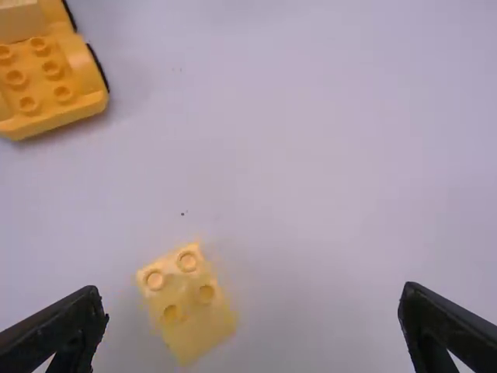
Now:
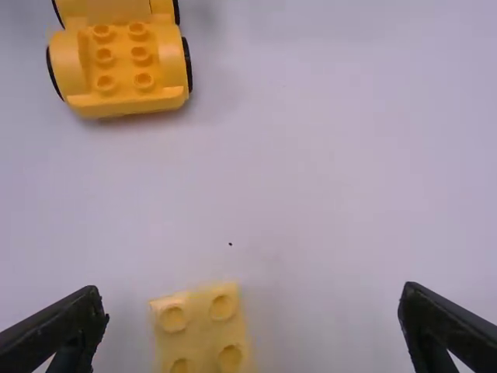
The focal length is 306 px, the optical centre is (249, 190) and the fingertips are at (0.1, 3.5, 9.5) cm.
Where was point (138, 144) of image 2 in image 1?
[74, 150]
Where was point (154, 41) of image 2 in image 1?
[60, 53]
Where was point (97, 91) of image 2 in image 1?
[21, 113]
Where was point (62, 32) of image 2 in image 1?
out of view
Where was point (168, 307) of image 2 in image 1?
[147, 272]
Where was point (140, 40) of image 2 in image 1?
[45, 55]
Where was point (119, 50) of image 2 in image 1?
[29, 68]
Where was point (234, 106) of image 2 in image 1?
[151, 96]
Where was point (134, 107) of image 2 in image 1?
[62, 119]
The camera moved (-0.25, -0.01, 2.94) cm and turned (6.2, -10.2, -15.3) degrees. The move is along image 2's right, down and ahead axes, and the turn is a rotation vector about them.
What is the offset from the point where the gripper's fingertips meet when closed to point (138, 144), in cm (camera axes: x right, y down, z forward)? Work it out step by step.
In image 1: (74, 150)
Lens distortion: small, but the point shifts too little to triangulate reliably
Depth by eye ≈ 15.0 cm
Right of the camera = (x − centre x) × depth ÷ focal length = (138 − 249) × 15.0 ÷ 306 = -5.4 cm
Down from the camera = (y − centre y) × depth ÷ focal length = (144 − 190) × 15.0 ÷ 306 = -2.3 cm
Offset = (right, down, depth) − fingertips = (-5.4, -2.3, 15.0) − (0.1, 3.5, 9.5) = (-5.5, -5.8, 5.5) cm
Would closing now pinch that exact spot? no
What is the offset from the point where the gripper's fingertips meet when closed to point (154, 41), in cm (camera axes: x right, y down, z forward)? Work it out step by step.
In image 1: (60, 53)
Lens distortion: small
With the camera's turn undone = (60, 53) rotated by (-6.2, 10.2, 15.3) degrees = (167, 67)
Parallax in y = 67 − 41 = 26 px
Pixels from centre = 67 − 190 = -123 px
Depth = (focal length × move down − pixels from centre × move ahead) ÷ parallax = (306 × (-0.01) − (-123) × 2.94) ÷ 26 = (-3.06 − (-361.62)) ÷ 26 = 358.56 ÷ 26 = 13.8 cm
Right of the camera = (x − centre x) × depth ÷ focal length = (154 − 249) × 13.8 ÷ 306 = -4.3 cm
Down from the camera = (y − centre y) × depth ÷ focal length = (41 − 190) × 13.8 ÷ 306 = -6.7 cm
Offset = (right, down, depth) − fingertips = (-4.3, -6.7, 13.8) − (0.1, 3.5, 9.5) = (-4.4, -10.2, 4.3) cm
Would closing now pinch that exact spot? no
